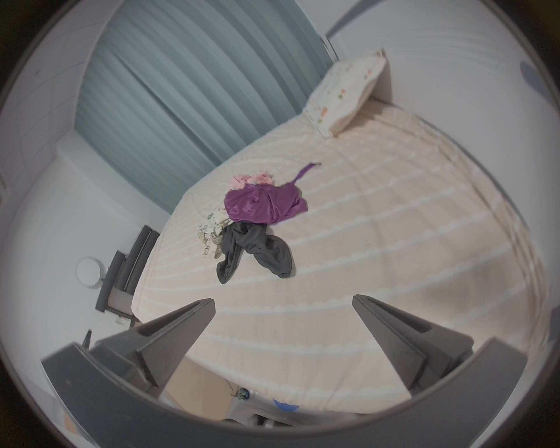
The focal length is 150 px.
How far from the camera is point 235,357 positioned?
267 mm

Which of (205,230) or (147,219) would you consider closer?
(205,230)

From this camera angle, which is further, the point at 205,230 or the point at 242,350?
the point at 205,230

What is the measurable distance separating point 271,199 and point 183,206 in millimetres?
1324

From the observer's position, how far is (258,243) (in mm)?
392

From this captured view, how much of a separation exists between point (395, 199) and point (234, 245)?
444 mm

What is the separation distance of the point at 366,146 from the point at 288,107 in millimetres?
1184

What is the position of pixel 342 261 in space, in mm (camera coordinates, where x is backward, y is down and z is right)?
(-276, 73, 122)

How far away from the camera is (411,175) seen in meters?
0.280

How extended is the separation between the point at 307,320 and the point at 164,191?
2.881 m

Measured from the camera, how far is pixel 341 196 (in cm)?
36.8

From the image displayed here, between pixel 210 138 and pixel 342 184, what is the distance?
1687mm

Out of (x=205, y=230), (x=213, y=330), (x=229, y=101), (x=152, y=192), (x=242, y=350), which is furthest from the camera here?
(x=152, y=192)

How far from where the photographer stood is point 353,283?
241 millimetres

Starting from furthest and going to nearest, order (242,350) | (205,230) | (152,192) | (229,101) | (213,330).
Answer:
(152,192) > (229,101) > (205,230) > (213,330) > (242,350)

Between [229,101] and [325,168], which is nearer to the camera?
[325,168]

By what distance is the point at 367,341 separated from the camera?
174 millimetres

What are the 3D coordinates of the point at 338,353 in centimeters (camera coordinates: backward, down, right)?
(-18.5, 20.6, 9.4)

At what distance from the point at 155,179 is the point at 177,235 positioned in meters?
1.806

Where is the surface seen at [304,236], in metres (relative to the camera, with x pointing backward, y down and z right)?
(-0.364, 0.031, 0.060)

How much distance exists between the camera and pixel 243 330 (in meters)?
0.300

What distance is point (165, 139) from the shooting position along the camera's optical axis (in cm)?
145.4

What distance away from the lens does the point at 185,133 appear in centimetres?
140.8
